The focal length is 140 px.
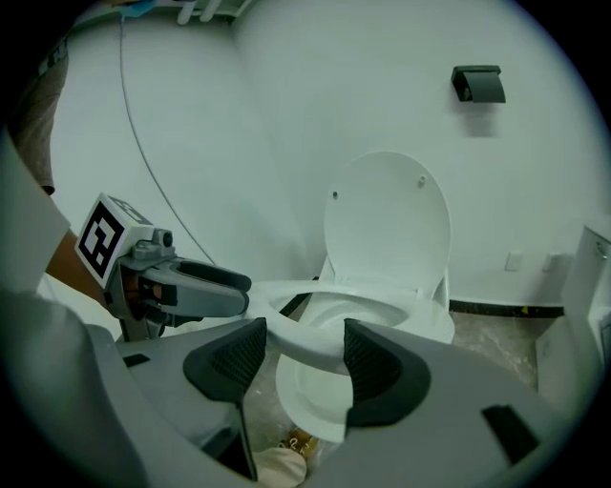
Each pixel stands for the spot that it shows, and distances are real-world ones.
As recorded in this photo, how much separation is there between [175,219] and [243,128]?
66.4 cm

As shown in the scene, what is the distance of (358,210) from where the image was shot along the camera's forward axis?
1.384 ft

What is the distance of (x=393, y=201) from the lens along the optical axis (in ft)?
1.13

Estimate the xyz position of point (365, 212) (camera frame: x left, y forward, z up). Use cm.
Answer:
(-17.8, 41.1, 9.9)

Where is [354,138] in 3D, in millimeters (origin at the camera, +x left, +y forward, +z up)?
(-225, 561, 494)

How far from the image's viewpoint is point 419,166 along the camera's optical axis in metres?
0.26

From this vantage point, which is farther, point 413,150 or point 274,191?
point 274,191

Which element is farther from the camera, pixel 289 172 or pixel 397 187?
pixel 289 172

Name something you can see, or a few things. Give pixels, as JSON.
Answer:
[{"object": "black fixture", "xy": [476, 85]}, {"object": "bowl", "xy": [310, 396]}]

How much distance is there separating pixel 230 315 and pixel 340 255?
1.418 feet

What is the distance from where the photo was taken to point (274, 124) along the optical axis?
77.5 cm

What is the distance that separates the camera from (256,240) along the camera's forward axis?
83.7cm

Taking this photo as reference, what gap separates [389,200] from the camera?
0.35 metres

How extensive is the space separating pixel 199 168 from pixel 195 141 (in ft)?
0.50

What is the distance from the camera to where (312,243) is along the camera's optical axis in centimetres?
106.1

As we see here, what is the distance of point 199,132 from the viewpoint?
0.53 meters

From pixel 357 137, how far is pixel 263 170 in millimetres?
576

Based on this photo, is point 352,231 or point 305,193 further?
point 305,193
